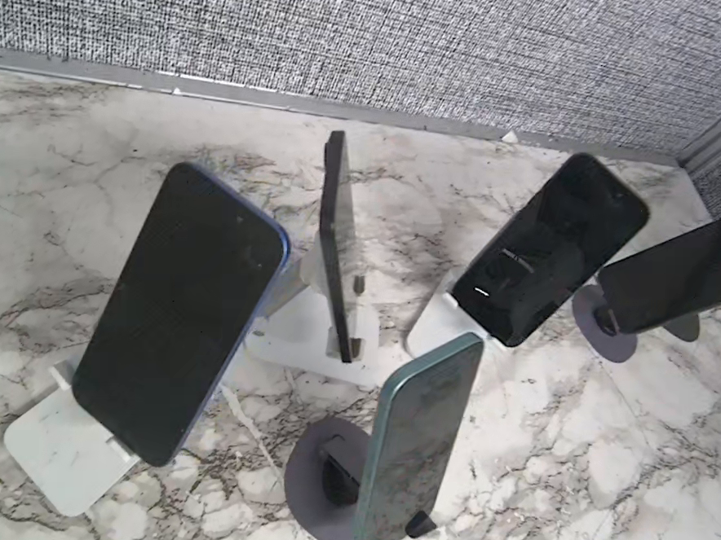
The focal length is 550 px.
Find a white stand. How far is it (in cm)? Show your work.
Location: (68, 455)
Edge pixels: (28, 409), (105, 493)
Span in the image = √((105 - 28)² + (493 - 409)²) = 114 px
Real span ≈ 6.6 cm
Distance = focal length · real span / span in the image = 550 · 6.6 / 114 = 31.8 cm
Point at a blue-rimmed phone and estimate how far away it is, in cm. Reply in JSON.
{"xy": [187, 302], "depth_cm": 27.4}
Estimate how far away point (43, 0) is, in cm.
45.5
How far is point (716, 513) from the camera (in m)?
0.53
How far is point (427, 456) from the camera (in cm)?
31.0
